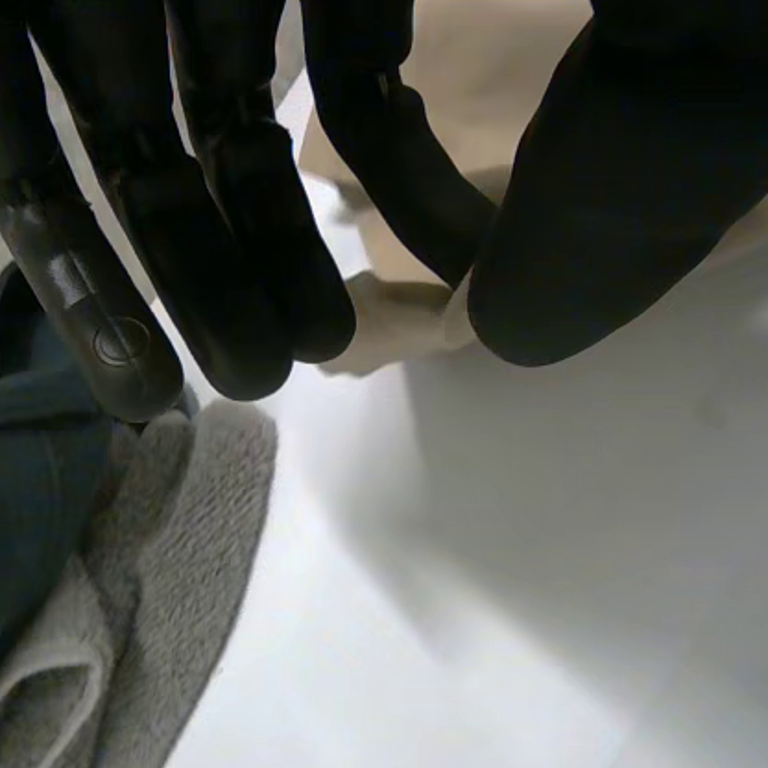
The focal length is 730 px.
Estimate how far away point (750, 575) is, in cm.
12.4
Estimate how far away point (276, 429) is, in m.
0.288
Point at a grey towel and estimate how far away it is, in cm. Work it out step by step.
Position in the image: (71, 733)
Endpoints: (54, 594), (210, 678)
Size in the image = sqrt((210 - 54)^2 + (678 - 594)^2) = 177 px
Real size: about 5.6 cm
Depth = focal length * real size / size in the image = 730 * 5.6 / 177 = 23.1 cm
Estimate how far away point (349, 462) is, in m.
0.237
